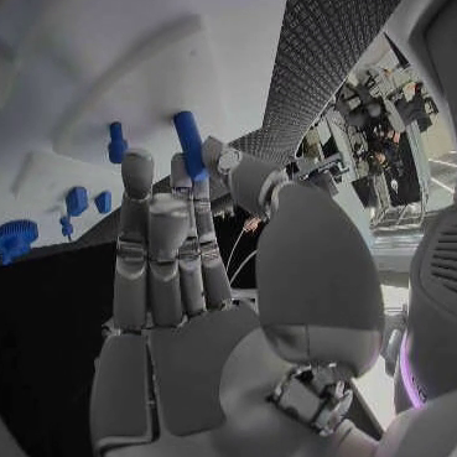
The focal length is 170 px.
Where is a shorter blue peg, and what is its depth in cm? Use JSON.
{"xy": [115, 140], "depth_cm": 8.2}
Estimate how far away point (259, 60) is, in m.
0.103
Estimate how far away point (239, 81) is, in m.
0.116
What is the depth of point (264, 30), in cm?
8.0
